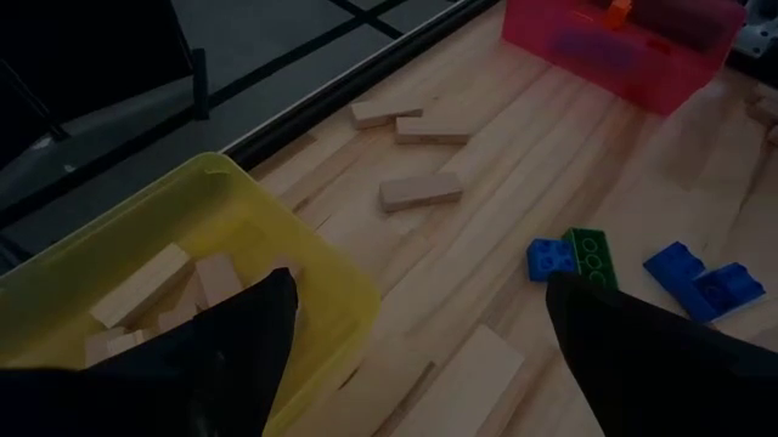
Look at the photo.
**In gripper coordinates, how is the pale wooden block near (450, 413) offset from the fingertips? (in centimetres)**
right: 3 centimetres / down: 17 centimetres / forward: 12 centimetres

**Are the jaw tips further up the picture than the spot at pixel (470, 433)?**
yes

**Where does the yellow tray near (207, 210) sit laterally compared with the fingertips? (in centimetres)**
left: 17 centimetres

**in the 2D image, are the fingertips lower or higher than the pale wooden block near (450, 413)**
higher

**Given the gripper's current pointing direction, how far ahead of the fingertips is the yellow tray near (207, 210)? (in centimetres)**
22 centimetres

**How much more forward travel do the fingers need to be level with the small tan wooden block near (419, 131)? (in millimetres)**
318 millimetres

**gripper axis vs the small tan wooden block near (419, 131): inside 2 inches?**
yes

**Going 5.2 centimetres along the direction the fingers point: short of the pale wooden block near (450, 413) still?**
yes

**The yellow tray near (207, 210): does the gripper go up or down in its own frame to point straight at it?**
down

